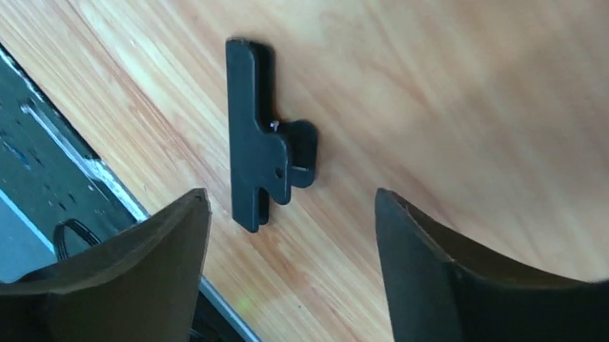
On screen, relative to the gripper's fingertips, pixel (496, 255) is lower.
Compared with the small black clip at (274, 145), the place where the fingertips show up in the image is lower.
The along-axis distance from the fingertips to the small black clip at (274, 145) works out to 1.4 in.
